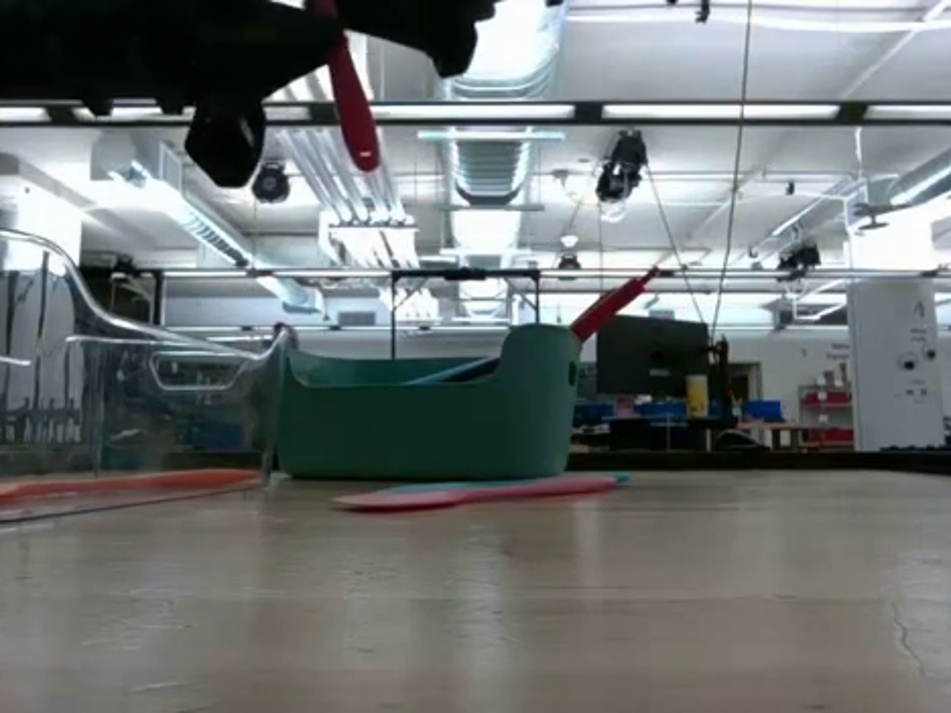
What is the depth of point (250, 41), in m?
0.341
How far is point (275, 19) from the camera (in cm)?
34.6
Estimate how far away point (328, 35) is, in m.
0.356
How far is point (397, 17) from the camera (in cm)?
38.0
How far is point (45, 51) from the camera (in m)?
0.334
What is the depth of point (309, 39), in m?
0.354
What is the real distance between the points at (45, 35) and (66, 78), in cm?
2.2
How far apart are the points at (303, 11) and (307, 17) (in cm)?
0.4
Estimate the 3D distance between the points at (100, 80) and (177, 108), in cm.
3.9
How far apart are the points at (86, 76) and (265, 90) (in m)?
0.090
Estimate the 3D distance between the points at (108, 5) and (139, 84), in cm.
3.8
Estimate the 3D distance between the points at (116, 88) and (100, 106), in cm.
2.0
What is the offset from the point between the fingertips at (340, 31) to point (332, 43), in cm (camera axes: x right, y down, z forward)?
-0.4, 0.7, 0.0
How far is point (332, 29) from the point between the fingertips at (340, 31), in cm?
0.9
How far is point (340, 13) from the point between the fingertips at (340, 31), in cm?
1.8
